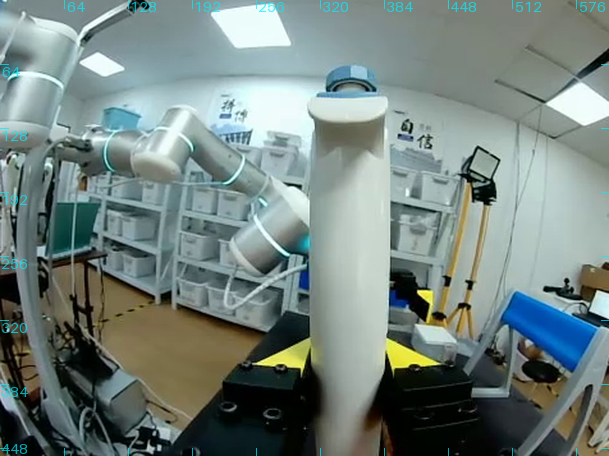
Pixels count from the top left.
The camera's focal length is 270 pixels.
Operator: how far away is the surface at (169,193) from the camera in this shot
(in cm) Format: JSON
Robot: {"result_cm": 240}
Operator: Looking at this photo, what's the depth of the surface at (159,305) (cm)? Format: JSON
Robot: {"result_cm": 235}
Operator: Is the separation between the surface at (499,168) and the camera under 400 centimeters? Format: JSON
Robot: {"result": true}
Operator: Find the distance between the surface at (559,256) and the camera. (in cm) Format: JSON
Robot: {"result_cm": 202}
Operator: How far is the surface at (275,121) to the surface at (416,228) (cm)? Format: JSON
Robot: {"result_cm": 183}
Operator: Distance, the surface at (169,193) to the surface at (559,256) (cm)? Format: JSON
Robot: {"result_cm": 425}
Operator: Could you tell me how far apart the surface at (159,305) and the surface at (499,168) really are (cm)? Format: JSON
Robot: {"result_cm": 374}
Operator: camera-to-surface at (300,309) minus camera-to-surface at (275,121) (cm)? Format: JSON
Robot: {"result_cm": -43}
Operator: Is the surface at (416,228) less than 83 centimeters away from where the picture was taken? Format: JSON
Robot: {"result": false}
